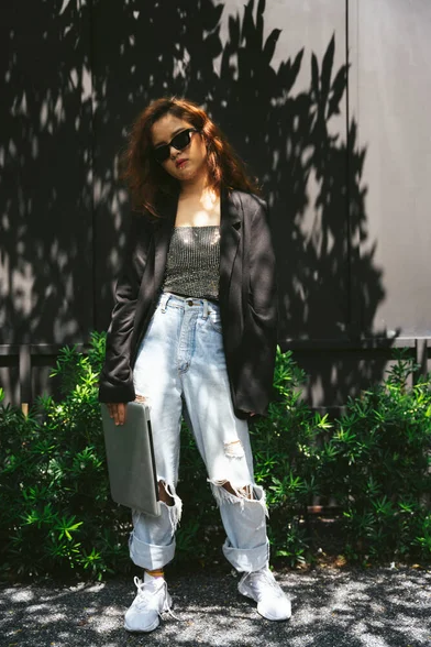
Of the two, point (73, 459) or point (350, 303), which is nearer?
point (73, 459)

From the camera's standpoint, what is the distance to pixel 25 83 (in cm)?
560

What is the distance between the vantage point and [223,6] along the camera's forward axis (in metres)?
5.65

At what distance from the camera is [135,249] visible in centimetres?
382

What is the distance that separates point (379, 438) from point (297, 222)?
177cm

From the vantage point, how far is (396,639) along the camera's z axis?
3588mm

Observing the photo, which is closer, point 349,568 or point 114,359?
point 114,359

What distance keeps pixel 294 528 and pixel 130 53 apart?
3465 mm

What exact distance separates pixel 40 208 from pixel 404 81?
279 cm

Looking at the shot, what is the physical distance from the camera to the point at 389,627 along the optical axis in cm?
374

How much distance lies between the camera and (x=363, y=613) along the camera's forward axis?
3934mm

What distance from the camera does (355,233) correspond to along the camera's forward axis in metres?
5.71

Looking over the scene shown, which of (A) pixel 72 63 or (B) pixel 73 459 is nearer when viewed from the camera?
(B) pixel 73 459

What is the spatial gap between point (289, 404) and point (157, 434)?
1319 millimetres

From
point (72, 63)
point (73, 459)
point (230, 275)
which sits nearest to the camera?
point (230, 275)

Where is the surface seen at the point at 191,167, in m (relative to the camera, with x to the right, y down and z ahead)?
(-0.11, -0.74, 3.76)

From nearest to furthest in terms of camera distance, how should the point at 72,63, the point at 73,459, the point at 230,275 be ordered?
the point at 230,275 < the point at 73,459 < the point at 72,63

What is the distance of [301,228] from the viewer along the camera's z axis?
18.9ft

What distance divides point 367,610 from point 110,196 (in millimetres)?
3266

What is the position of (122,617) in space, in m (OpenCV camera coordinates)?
(-0.46, 1.46, 3.91)

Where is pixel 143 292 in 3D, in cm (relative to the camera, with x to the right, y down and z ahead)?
(-34, -15, 372)

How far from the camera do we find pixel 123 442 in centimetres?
371

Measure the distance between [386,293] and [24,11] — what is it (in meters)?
3.29
